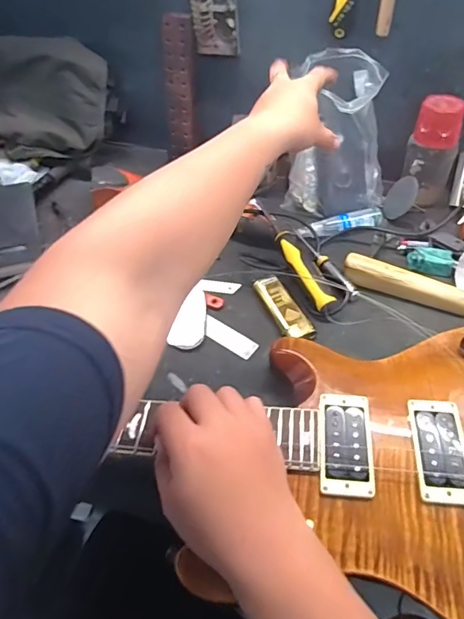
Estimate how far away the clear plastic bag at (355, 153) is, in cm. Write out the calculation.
Endpoints: (339, 47), (330, 217)
Real span ≈ 25.7 cm
Apparent span = √((339 - 330)² + (217 - 47)²) = 170 px
Focal length ≈ 440 px
Depth = focal length · real span / apparent span = 440 · 25.7 / 170 = 66.5 cm
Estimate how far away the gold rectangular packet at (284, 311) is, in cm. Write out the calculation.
Endpoints: (260, 279), (303, 338)
Real span ≈ 9.4 cm
Apparent span = √((303 - 260)² + (338 - 279)²) = 73 px
Depth = focal length · real span / apparent span = 440 · 9.4 / 73 = 56.7 cm
